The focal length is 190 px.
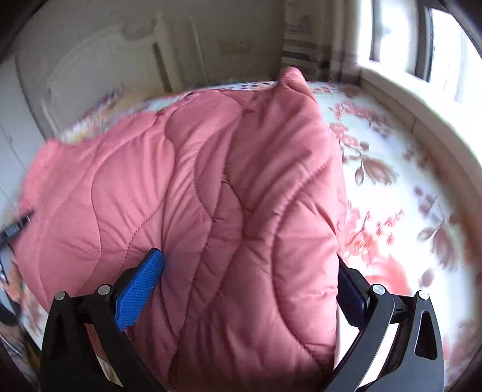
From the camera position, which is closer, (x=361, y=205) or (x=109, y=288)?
(x=109, y=288)

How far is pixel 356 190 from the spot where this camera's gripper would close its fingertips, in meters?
0.12

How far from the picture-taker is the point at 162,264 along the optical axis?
10.0cm

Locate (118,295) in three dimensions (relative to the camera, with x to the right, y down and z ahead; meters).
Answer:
(-0.051, 0.040, 0.057)

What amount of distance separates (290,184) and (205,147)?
7.6 centimetres

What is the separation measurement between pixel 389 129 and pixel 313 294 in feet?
1.03

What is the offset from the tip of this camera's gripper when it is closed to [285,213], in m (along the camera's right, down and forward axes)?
(0.019, -0.030, -0.048)

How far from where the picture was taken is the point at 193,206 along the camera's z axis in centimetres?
11.2

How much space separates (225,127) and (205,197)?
6.6 centimetres

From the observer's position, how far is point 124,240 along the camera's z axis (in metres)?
0.11

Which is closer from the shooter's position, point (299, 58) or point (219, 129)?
point (219, 129)

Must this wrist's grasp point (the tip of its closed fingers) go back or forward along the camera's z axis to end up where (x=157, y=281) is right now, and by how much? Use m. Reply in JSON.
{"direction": "back", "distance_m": 0.035}

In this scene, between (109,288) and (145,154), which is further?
(145,154)

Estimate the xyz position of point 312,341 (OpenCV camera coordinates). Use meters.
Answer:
(0.027, 0.054, 0.051)

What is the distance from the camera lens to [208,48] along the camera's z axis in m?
0.81

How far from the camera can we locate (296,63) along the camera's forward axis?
0.62 m

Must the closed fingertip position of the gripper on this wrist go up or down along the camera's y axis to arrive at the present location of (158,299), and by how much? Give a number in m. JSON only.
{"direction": "down", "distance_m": 0.023}

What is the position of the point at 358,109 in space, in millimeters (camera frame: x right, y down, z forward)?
(217, -167, 268)

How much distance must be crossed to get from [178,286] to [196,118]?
0.14m

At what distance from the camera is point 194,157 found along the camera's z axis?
0.433 feet

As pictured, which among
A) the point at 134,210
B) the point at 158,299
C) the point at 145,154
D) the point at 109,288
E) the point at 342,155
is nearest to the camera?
the point at 109,288

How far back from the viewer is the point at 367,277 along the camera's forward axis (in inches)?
4.28

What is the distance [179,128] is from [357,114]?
0.29 meters

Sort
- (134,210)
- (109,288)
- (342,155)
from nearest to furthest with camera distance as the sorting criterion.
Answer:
1. (109,288)
2. (134,210)
3. (342,155)

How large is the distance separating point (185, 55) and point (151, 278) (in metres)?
1.21

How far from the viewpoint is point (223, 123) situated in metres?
0.15

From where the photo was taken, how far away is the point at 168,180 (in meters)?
0.13
